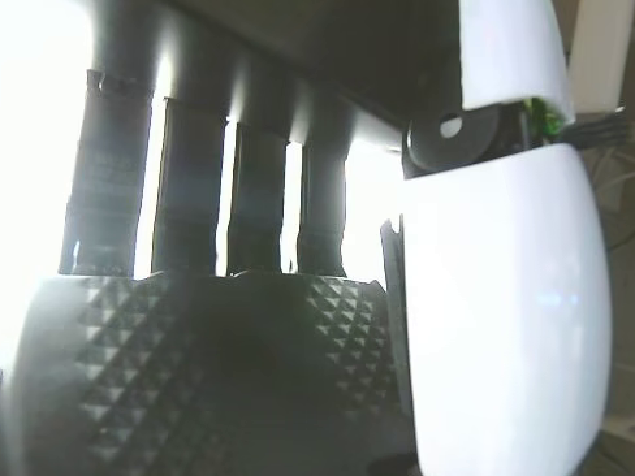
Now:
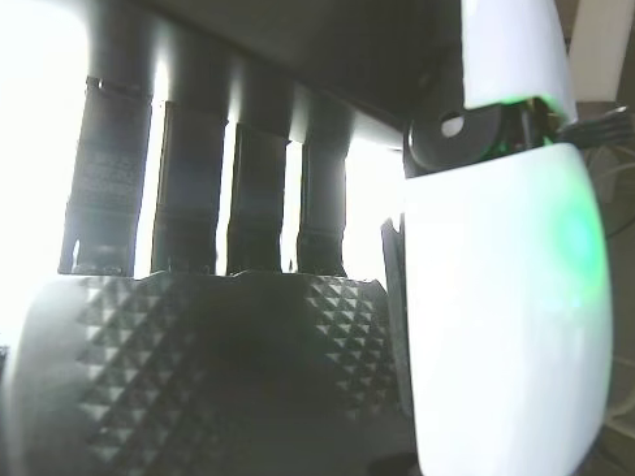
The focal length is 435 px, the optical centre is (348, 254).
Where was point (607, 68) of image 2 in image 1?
[608, 78]
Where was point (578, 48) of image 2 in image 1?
[578, 56]
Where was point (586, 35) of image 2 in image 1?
[586, 47]
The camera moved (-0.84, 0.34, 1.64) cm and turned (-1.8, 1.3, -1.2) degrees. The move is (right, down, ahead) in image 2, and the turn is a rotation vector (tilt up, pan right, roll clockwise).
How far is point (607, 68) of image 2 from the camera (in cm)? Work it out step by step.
Same point in image 1: (608, 78)
Lens distortion: small
With the camera's turn undone = (608, 78) rotated by (1.8, -1.3, 1.2) degrees = (602, 70)
Shift in x = 602 - 607 = -5 px, too small to triangulate
Depth by eye: about 153.7 cm
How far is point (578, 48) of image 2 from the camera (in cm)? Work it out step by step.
Same point in image 1: (578, 56)
Lens distortion: small
With the camera's turn undone = (578, 56) rotated by (1.8, -1.3, 1.2) degrees = (573, 47)
Shift in x = 573 - 578 = -5 px, too small to triangulate
Depth by eye: about 158.6 cm
